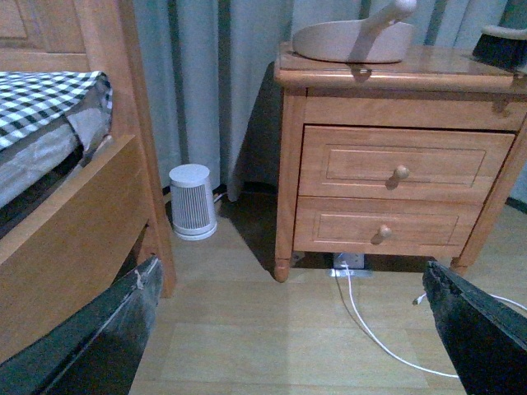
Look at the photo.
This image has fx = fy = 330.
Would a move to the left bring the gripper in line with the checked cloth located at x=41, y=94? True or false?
true
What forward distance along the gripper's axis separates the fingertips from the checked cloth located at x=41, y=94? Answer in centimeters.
33.1 cm
